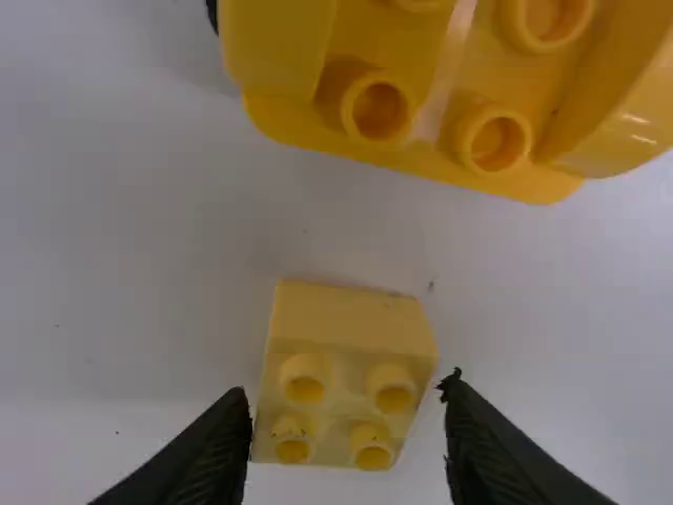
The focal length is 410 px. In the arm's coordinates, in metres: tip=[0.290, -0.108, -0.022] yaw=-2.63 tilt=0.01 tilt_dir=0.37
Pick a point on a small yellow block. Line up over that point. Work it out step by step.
Small yellow block: pixel (351, 357)
Where the gripper would land: (347, 405)
Gap right in the picture ≈ 0.001 m
Gap up in the picture ≈ 0.022 m
Picture right, in the arm's axes = (cos(yaw), sin(yaw)) = (cos(-2.63), sin(-2.63)) = (-0.872, -0.490)
Picture up, in the arm's axes = (-sin(yaw), cos(yaw)) = (0.490, -0.872)
Move = gap right × picture right + gap up × picture up = 0.001 × (-0.872, -0.490) + 0.022 × (0.490, -0.872) = (0.010, -0.020) m
Target = tip + move = (0.290, -0.108) + (0.010, -0.020) = (0.300, -0.128) m
Length of the move = √(0.010² + (-0.020)²) = 0.022 m
Lined up before the move (within 0.02 m)? 0.022 ≥ 0.02, so no
